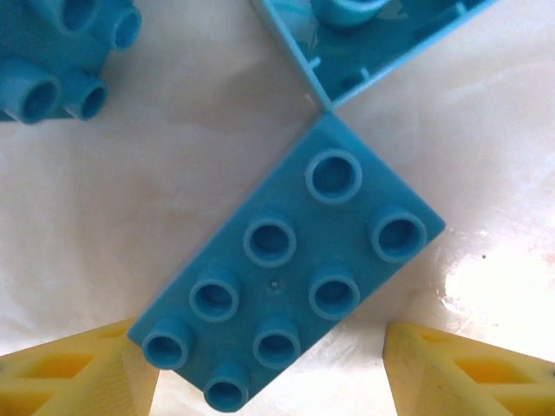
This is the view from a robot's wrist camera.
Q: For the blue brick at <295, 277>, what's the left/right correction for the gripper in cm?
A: 0.4 right
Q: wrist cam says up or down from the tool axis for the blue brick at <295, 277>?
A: up
